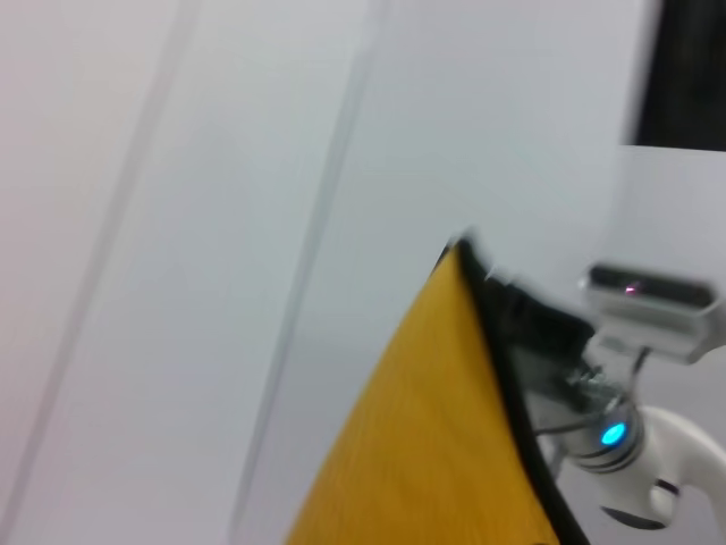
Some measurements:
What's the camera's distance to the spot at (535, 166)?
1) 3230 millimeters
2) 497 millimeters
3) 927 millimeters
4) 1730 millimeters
3)

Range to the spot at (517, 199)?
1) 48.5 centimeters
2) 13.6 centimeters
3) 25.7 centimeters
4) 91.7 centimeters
4)

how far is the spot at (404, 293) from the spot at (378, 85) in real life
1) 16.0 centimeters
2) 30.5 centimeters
2)

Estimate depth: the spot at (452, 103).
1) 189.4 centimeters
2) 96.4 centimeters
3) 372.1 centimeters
2)

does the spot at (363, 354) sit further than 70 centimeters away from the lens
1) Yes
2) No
1)

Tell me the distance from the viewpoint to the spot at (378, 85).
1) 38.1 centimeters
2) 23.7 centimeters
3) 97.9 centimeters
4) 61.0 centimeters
3)

